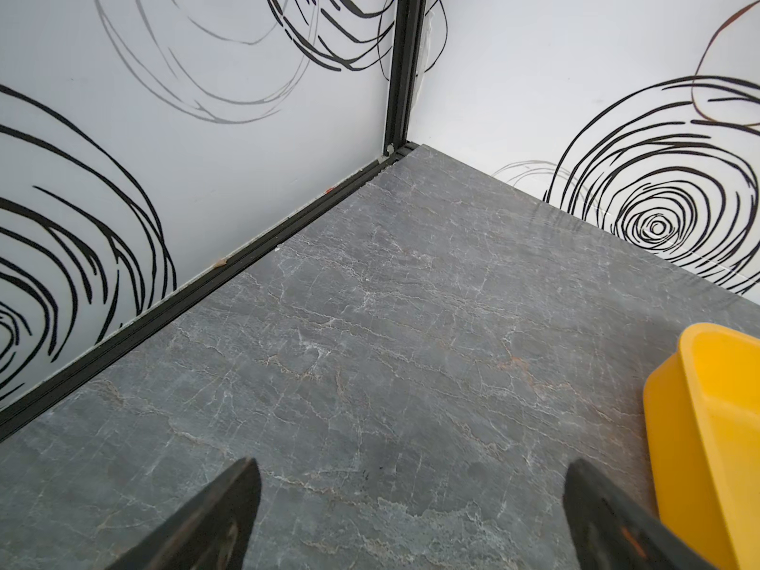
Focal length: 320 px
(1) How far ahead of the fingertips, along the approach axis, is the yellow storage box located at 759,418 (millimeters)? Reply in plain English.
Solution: Moving straight along its axis, the tool tip reaches the level of the yellow storage box located at 759,418 after 147 millimeters.
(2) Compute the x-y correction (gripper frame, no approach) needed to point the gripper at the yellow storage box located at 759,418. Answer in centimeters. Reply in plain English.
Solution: Aligning the claw with the yellow storage box located at 759,418 in the tool frame takes 31.8 centimeters to the right and 14.3 centimeters down.
